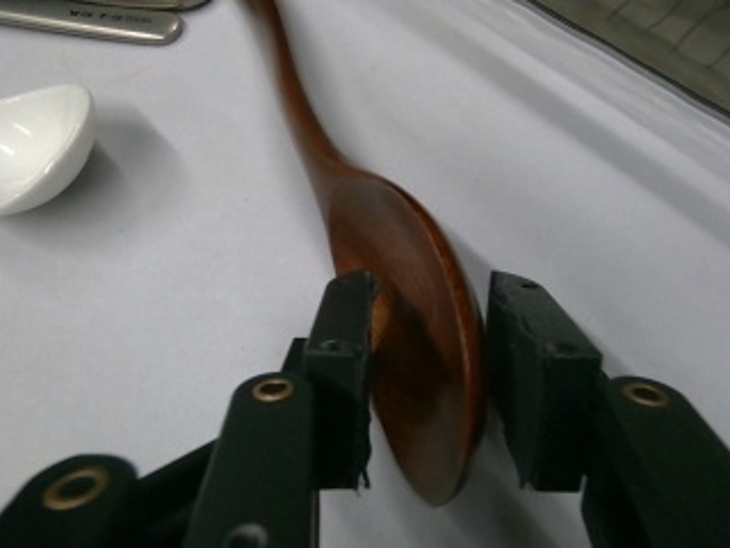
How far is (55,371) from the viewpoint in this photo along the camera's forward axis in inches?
4.70

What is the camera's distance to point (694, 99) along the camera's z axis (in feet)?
0.41

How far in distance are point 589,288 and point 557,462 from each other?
5.5 centimetres

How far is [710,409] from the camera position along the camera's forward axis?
97 mm

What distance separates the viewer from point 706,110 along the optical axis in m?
0.12

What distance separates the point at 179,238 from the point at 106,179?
3.2 centimetres

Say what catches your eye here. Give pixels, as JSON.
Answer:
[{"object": "dark brown wooden spoon", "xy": [400, 284]}]

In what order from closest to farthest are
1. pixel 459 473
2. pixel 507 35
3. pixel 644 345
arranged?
pixel 459 473
pixel 644 345
pixel 507 35

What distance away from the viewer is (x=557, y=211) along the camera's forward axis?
120mm

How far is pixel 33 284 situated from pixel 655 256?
0.507 ft

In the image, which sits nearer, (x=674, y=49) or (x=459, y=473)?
(x=459, y=473)

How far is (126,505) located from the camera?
52mm

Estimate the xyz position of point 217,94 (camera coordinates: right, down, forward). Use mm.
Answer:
(-44, -53, 149)

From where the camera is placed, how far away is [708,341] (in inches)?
4.02

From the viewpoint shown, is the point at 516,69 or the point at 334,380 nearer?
the point at 334,380

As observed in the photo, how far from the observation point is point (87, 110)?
123mm

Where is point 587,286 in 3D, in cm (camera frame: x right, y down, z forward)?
(5.1, 0.3, 11.1)

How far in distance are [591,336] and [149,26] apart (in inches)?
6.31
